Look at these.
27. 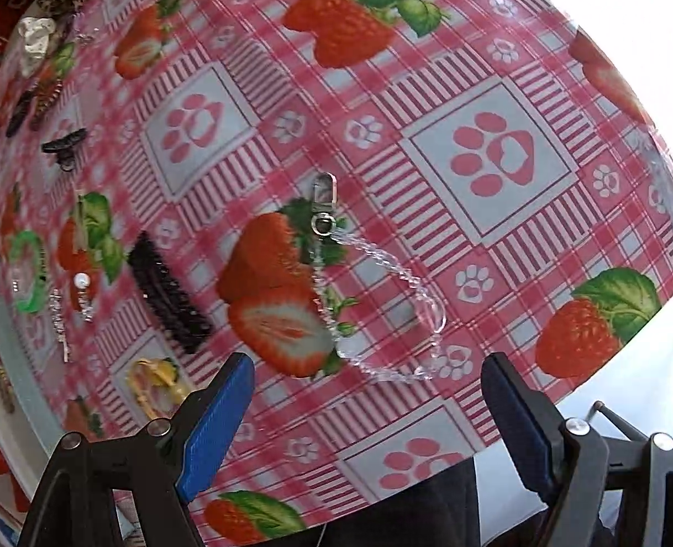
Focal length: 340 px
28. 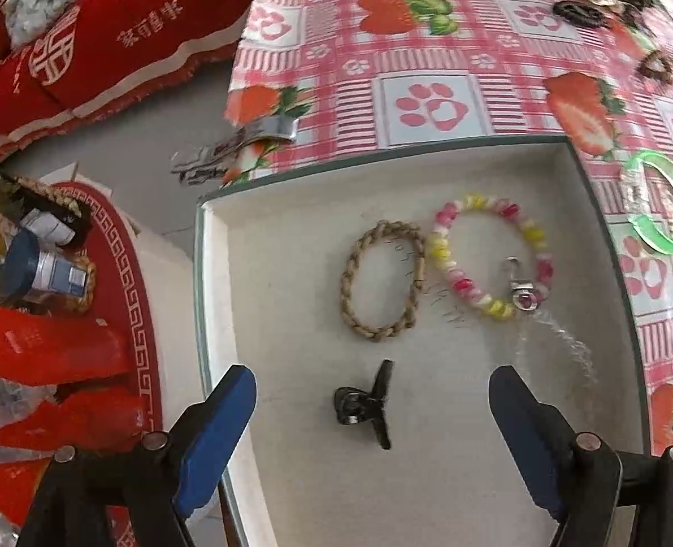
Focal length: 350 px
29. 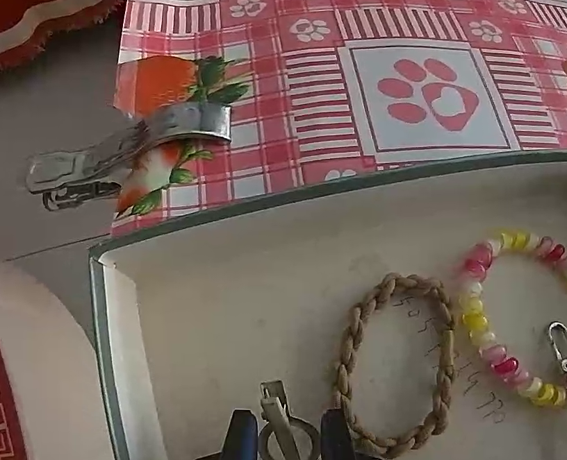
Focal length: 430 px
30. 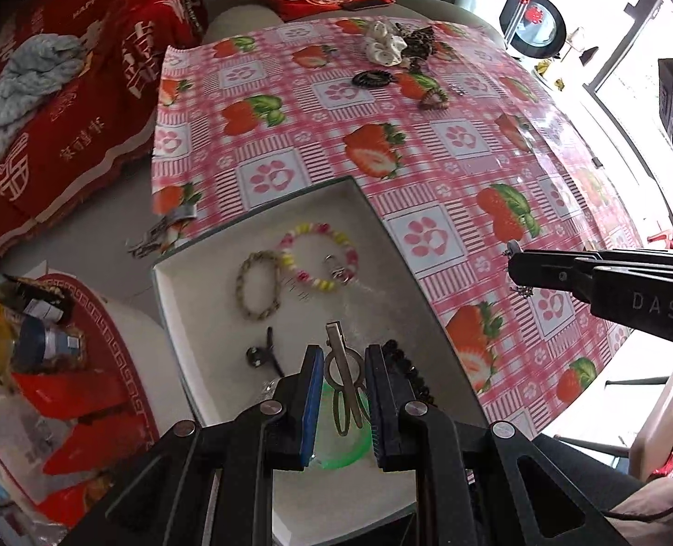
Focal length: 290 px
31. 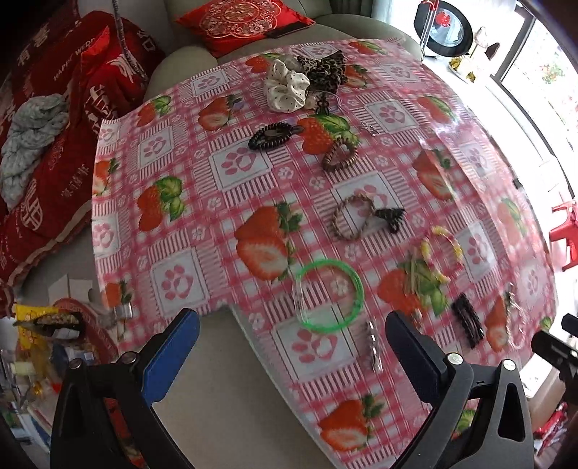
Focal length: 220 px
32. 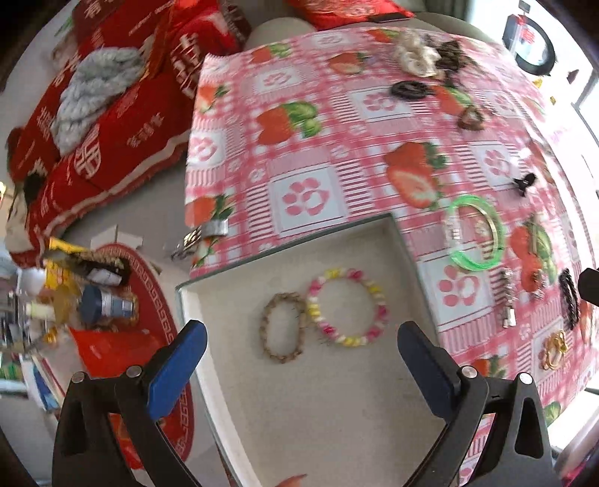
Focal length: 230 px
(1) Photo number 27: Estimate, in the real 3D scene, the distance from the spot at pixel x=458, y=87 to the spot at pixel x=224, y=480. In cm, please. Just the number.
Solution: 27.8
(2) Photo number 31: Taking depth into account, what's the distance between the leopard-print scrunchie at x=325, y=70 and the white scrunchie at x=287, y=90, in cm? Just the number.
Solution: 7.9
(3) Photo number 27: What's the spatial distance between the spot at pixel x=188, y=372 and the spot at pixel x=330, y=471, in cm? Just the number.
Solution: 10.3
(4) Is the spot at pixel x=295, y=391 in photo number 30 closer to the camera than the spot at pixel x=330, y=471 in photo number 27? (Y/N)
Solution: Y
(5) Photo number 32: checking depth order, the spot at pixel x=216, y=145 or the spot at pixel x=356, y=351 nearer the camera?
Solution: spot at pixel x=356, y=351
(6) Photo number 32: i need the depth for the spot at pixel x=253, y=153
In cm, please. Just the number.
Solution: 25.9
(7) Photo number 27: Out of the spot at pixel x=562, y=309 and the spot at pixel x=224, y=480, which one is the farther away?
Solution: spot at pixel x=224, y=480
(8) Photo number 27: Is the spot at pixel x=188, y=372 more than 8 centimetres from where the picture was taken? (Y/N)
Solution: Y
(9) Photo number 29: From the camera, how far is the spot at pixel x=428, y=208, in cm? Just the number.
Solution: 14.8
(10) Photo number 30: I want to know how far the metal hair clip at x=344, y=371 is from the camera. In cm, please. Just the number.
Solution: 12.4
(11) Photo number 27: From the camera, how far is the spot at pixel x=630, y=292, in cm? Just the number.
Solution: 13.2
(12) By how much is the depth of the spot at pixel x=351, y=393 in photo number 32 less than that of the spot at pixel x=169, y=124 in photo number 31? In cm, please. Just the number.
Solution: 14.0
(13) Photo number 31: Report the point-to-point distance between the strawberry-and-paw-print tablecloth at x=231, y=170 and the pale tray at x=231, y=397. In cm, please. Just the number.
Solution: 27.9
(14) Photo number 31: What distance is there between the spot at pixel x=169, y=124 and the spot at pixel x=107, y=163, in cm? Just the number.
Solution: 14.6
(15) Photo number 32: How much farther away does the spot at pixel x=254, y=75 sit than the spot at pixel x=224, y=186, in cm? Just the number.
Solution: 5.1
